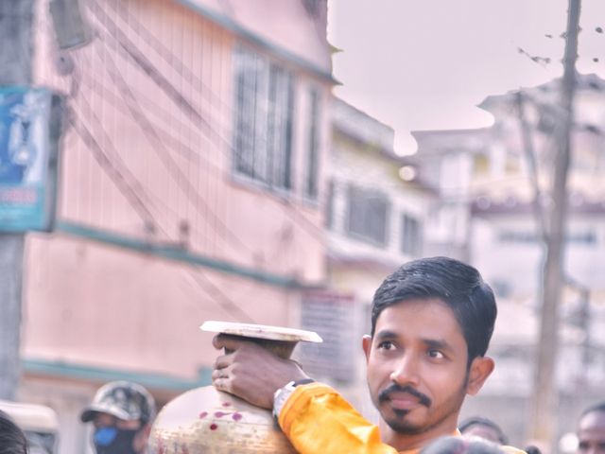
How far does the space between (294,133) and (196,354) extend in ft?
9.56

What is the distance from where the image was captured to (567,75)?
14.9 ft

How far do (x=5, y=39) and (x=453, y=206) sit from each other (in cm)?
2543

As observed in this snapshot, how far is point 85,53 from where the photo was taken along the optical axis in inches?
502

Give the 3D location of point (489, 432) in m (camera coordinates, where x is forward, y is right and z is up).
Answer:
(6.01, 0.75, -0.83)

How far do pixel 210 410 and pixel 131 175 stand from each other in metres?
10.5

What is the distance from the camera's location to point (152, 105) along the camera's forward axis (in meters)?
13.8

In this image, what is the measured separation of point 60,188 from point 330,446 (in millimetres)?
9543

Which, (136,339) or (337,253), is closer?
(136,339)

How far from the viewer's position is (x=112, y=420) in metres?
6.70

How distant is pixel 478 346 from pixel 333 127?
17.9 metres

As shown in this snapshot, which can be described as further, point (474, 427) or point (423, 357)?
point (474, 427)

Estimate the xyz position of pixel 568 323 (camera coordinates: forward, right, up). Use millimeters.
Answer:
(26891, 4802, -1749)

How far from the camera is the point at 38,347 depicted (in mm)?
12242

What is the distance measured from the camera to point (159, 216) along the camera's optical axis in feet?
46.3

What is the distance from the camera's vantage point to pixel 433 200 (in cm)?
2881

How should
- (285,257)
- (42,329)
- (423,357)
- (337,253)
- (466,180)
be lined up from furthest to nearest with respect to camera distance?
(466,180), (337,253), (285,257), (42,329), (423,357)

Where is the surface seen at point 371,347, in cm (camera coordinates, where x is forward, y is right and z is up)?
(312, 15, -25)

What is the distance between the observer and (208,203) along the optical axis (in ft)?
49.2

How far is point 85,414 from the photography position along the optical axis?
6.83 m

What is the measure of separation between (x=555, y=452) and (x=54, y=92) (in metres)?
20.1

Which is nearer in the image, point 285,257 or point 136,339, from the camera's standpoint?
point 136,339

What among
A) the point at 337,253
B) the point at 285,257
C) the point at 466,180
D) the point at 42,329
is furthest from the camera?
the point at 466,180
